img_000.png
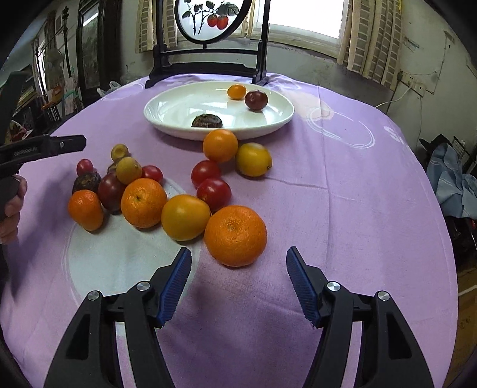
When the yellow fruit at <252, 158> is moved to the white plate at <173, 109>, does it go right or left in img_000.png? left
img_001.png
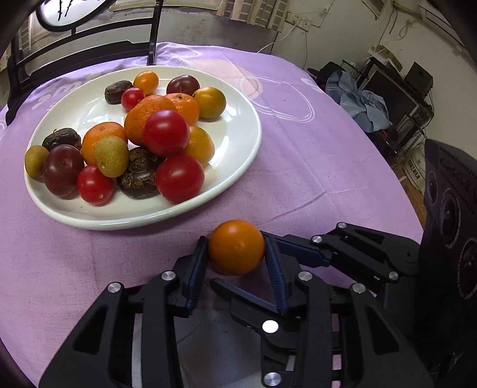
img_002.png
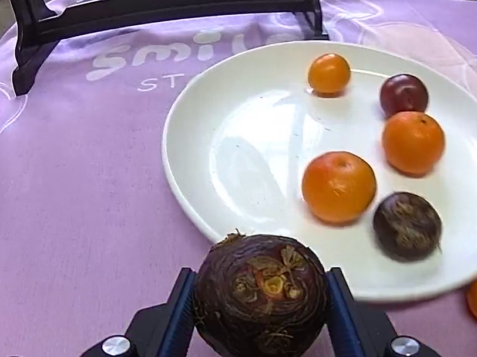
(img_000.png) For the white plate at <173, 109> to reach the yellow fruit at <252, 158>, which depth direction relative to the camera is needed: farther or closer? closer
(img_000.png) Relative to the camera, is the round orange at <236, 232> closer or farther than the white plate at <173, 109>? closer
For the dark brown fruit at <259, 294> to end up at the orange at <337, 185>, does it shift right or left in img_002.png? right
